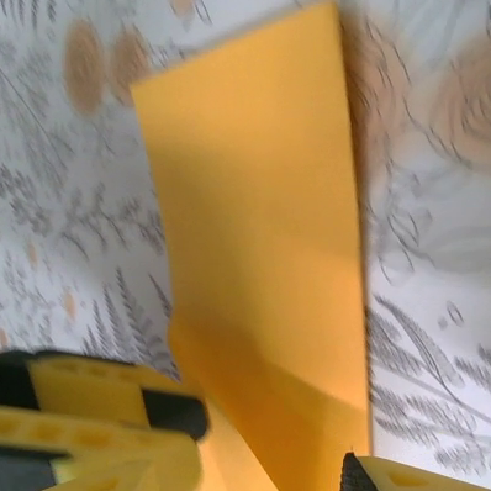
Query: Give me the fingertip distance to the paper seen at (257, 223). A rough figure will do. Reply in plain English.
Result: Distance from the fingertips to the paper seen at (257, 223): 8 cm.
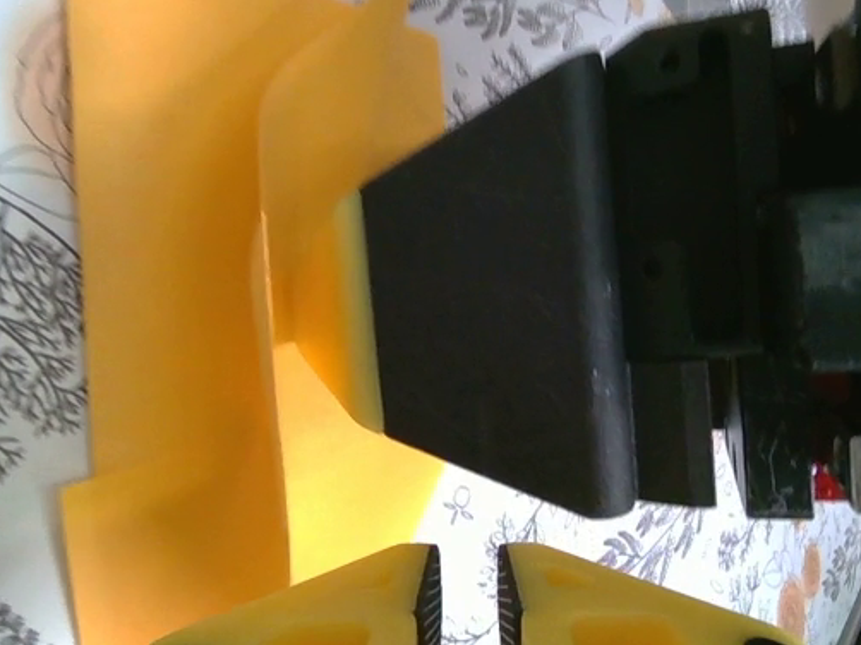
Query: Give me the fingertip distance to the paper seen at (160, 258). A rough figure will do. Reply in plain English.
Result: Distance from the fingertips to the paper seen at (160, 258): 8 cm.
